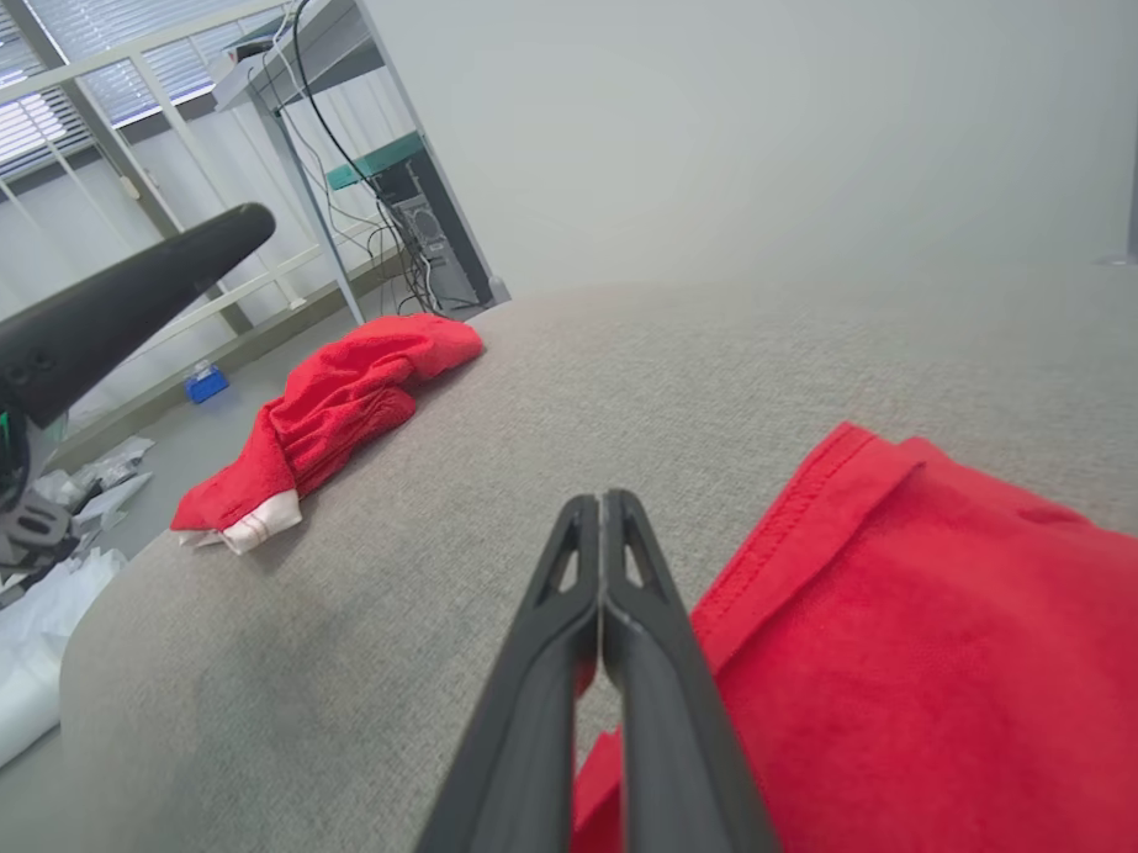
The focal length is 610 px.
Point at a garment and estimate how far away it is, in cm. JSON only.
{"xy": [343, 404], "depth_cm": 37.6}
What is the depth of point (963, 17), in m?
0.468
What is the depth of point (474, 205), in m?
1.056
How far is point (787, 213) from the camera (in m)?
0.683
